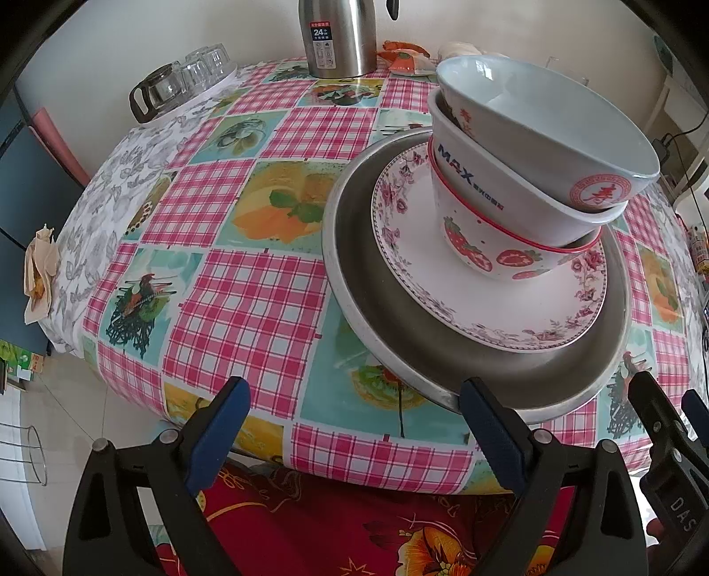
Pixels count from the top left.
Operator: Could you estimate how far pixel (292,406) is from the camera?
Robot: That's 6.7 inches.
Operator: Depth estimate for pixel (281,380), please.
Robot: I'd estimate 7.0 inches.
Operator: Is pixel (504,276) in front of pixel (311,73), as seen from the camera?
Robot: Yes
